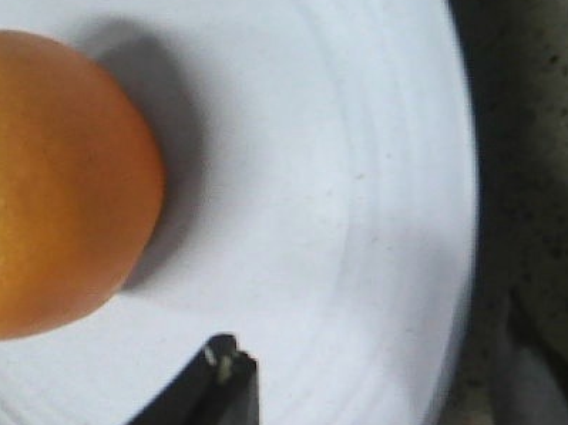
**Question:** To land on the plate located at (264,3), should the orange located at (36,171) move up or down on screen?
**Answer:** up

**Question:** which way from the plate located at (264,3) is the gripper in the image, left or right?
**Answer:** right

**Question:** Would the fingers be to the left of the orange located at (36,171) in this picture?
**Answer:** no

